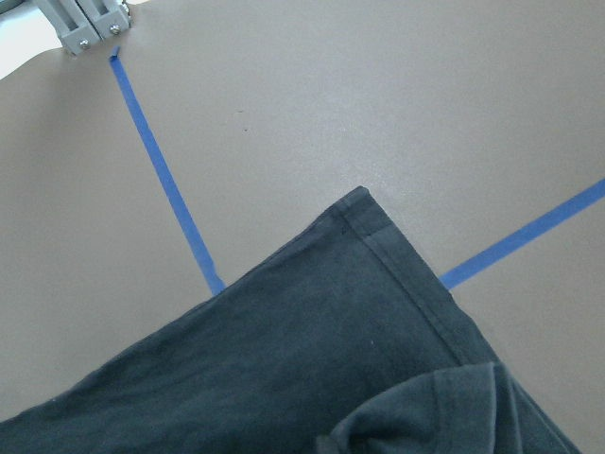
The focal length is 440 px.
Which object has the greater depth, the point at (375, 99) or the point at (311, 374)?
point at (375, 99)
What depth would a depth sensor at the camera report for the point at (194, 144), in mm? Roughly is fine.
356
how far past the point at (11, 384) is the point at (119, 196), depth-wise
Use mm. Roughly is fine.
58
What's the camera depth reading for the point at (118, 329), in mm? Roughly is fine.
292
